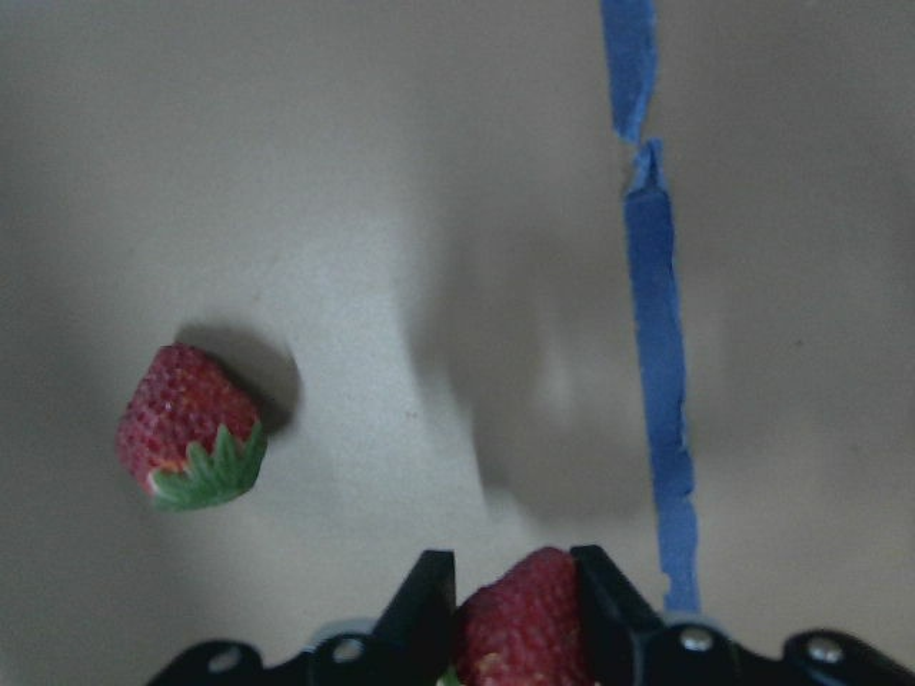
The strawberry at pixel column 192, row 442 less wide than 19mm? no
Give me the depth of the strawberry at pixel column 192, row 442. Roughly 146mm from the viewpoint.
